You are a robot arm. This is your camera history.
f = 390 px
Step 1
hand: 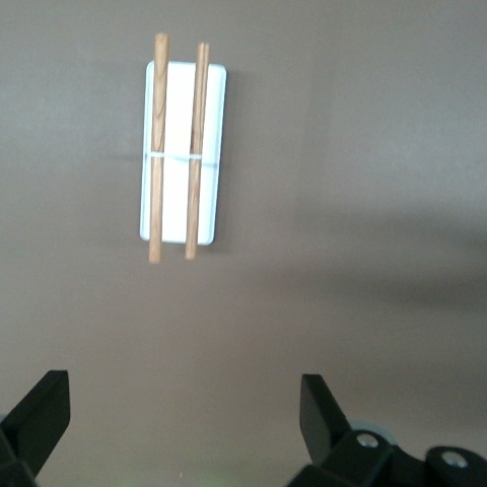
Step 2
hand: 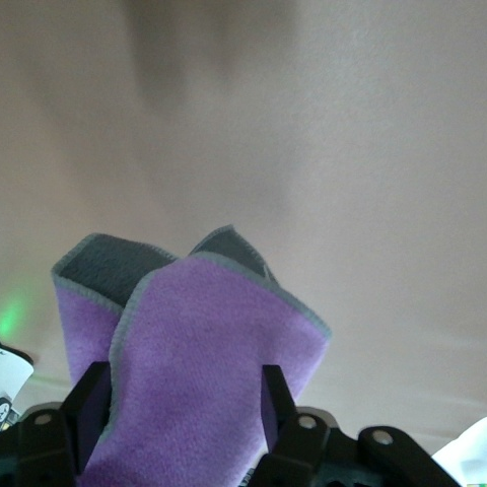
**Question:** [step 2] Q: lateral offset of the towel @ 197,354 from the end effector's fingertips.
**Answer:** 0.5 cm right.

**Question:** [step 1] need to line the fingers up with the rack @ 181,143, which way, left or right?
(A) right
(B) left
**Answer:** B

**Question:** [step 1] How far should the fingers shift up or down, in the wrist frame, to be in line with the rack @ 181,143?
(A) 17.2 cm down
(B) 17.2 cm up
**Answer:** B

